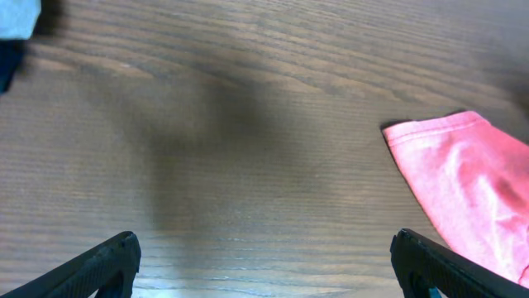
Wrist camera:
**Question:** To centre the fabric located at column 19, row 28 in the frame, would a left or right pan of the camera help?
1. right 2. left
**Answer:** 2.

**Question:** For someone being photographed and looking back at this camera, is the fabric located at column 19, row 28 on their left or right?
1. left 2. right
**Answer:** 2.

